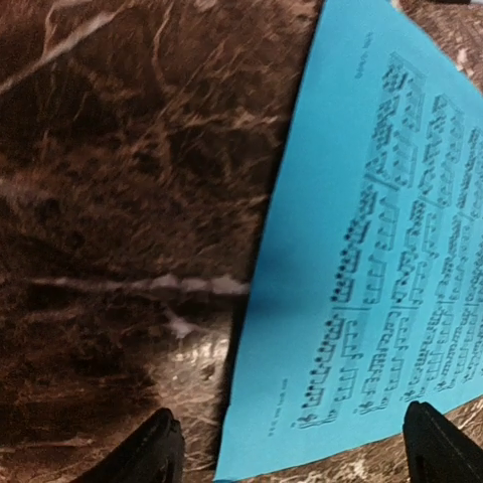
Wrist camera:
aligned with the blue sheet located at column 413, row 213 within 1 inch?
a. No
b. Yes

a.

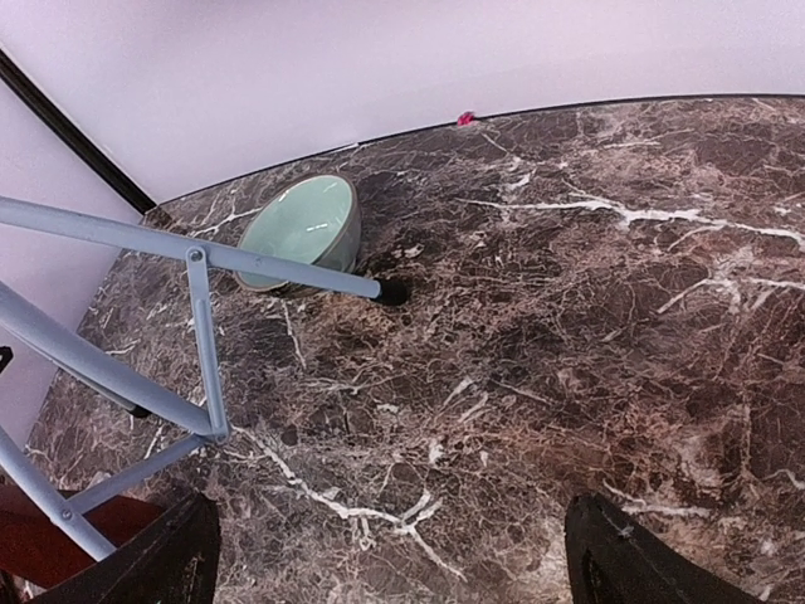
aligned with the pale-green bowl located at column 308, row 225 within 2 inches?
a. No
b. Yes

a.

